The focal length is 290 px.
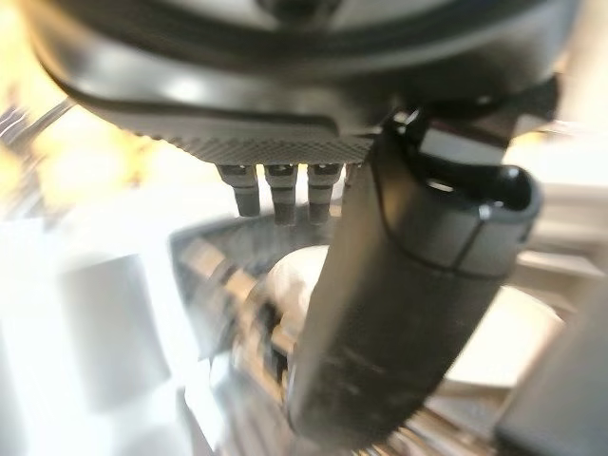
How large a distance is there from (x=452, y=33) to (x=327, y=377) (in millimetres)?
79

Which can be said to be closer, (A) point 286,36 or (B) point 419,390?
(A) point 286,36

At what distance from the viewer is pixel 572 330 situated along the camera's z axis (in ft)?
0.434

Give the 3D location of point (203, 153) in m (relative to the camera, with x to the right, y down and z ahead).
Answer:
(-0.027, -0.021, 0.070)

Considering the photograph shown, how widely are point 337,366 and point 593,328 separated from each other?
0.116m

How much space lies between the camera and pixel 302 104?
0.051 meters

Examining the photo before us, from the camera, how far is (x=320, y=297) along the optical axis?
0.078 m

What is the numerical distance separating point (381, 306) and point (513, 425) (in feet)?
0.310

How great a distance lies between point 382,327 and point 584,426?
0.259 ft

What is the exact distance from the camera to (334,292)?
0.071 m

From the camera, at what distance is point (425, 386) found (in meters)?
0.069

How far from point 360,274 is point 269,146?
0.115 ft

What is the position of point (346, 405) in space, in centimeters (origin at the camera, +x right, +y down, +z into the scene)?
(0.9, 4.6, 8.1)

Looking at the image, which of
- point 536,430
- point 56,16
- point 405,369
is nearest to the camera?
point 56,16

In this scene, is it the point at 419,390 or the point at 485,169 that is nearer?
the point at 485,169

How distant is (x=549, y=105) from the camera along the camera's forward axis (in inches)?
1.83

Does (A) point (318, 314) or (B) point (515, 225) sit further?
(A) point (318, 314)

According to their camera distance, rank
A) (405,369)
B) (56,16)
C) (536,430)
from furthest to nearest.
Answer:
(536,430) → (405,369) → (56,16)

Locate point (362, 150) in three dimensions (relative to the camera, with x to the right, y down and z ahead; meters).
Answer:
(0.011, -0.021, 0.066)

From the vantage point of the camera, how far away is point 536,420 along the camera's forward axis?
0.354 feet

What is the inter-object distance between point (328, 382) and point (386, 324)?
1.16 inches

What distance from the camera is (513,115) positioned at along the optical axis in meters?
0.047

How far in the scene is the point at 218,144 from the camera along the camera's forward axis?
0.065 metres
